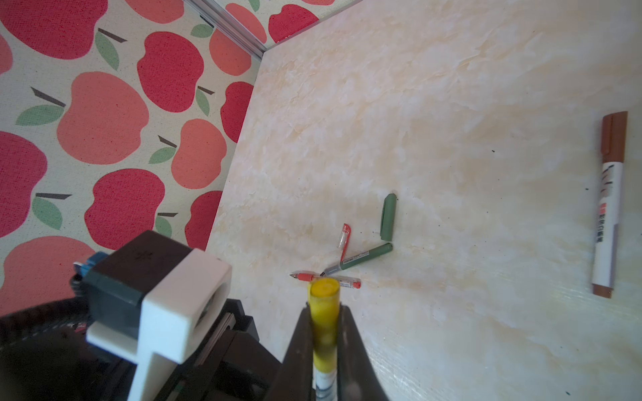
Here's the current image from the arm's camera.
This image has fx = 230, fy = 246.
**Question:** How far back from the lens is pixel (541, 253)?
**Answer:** approximately 0.201 metres

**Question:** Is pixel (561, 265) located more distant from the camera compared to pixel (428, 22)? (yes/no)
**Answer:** no

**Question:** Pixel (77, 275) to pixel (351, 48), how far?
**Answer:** approximately 0.472 metres

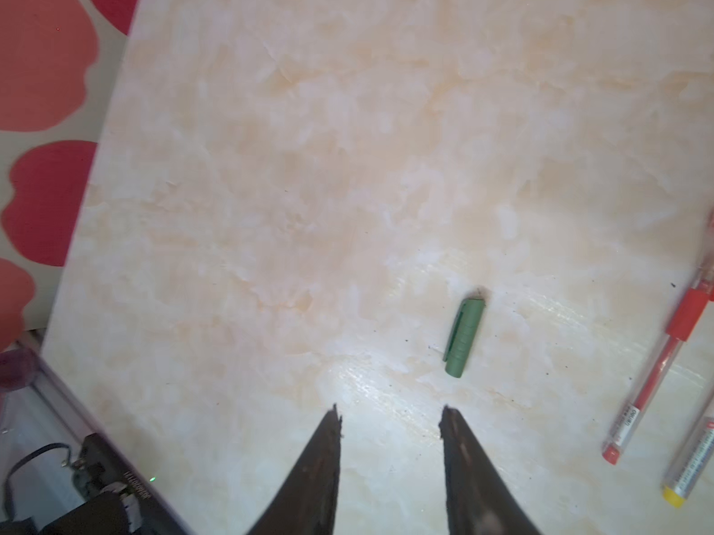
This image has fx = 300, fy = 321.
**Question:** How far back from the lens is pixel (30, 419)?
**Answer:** approximately 0.498 metres

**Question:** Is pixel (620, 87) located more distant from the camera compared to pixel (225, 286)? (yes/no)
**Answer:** no

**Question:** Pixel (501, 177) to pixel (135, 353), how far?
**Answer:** approximately 0.445 metres

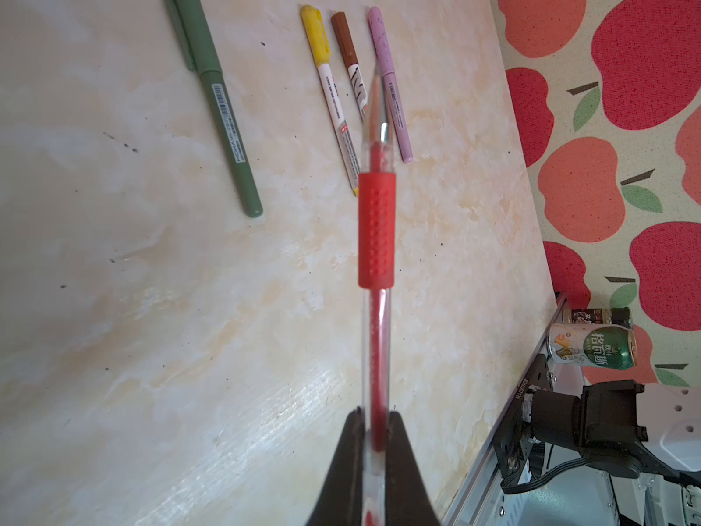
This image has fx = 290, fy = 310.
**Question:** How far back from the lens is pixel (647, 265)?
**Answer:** approximately 0.492 metres

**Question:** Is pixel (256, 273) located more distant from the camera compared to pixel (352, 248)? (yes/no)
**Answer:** no

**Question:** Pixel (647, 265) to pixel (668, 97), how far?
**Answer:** approximately 0.259 metres

